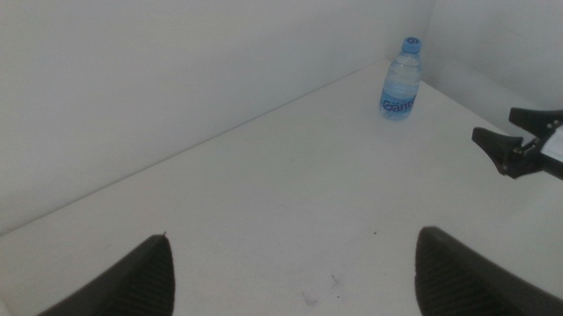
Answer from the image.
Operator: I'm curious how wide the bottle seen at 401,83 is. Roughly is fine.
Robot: 6 cm
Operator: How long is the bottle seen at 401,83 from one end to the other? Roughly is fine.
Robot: 16 cm
